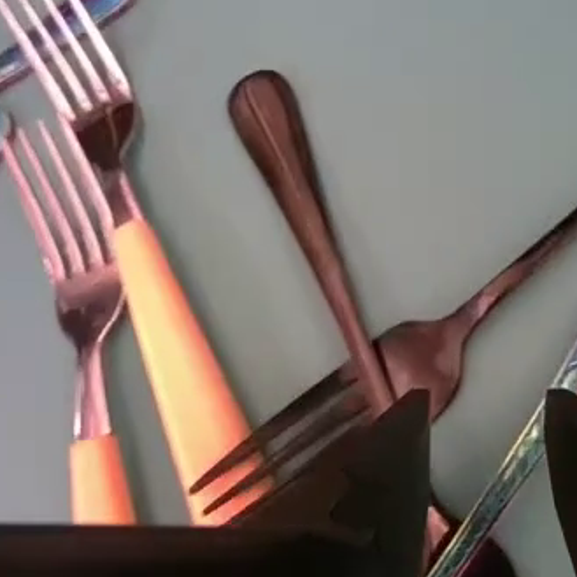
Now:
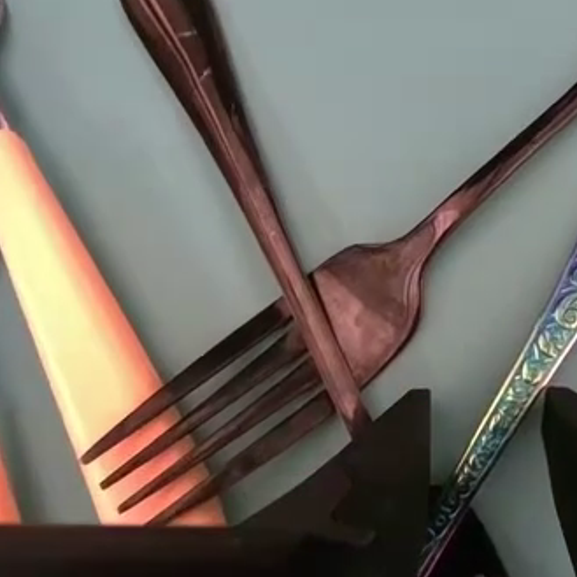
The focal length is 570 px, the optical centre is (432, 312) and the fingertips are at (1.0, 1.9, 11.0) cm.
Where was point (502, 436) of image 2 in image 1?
[517, 482]
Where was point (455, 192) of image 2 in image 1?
[494, 278]
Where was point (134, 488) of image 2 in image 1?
[226, 516]
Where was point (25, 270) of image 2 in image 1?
[150, 335]
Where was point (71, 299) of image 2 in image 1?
[183, 360]
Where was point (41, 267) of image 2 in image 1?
[162, 333]
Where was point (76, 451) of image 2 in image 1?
[183, 485]
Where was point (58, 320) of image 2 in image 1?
[172, 374]
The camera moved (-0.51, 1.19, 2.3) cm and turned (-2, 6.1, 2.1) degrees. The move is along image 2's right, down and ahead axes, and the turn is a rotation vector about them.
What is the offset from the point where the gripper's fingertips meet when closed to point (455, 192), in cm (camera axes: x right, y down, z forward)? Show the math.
In image 1: (494, 278)
Lens distortion: small
With the camera's turn undone = (494, 278) rotated by (2, -6.1, -2.1) degrees = (432, 257)
Disparity in y = 257 - 192 = 65 px
Pixels from centre = 257 - 312 = -55 px
Depth = (focal length · move down - pixels from centre · move ahead) / disparity = (570 · 1.19 - (-55) · 2.3) / 65 = (678.3 - (-126.5)) / 65 = 804.8 / 65 = 12.4 cm
Right of the camera = (x - centre x) · depth / focal length = (455 - 432) · 12.4 / 570 = 0.5 cm
Down from the camera = (y - centre y) · depth / focal length = (192 - 312) · 12.4 / 570 = -2.6 cm
Offset = (right, down, depth) - fingertips = (0.5, -2.6, 12.4) - (1.0, 1.9, 11.0) = (-0.5, -4.5, 1.4) cm
Between the fingers? no
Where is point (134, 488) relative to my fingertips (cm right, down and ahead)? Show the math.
In image 1: (226, 516)
Lens distortion: small
With the camera's turn undone = (226, 516) rotated by (2, -6.1, -2.1) degrees = (165, 511)
Disparity in x = 165 - 134 = 31 px
Pixels from centre = 165 - 432 = -267 px
Depth = (focal length · move right - pixels from centre · move ahead) / disparity = (570 · (-0.51) - (-267) · 2.3) / 31 = (-290.7 - (-614.1)) / 31 = 323.4 / 31 = 10.4 cm
Right of the camera = (x - centre x) · depth / focal length = (134 - 432) · 10.4 / 570 = -5.4 cm
Down from the camera = (y - centre y) · depth / focal length = (488 - 312) · 10.4 / 570 = 3.2 cm
Offset = (right, down, depth) - fingertips = (-5.4, 3.2, 10.4) - (1.0, 1.9, 11.0) = (-6.4, 1.3, -0.6) cm
Between the fingers? no
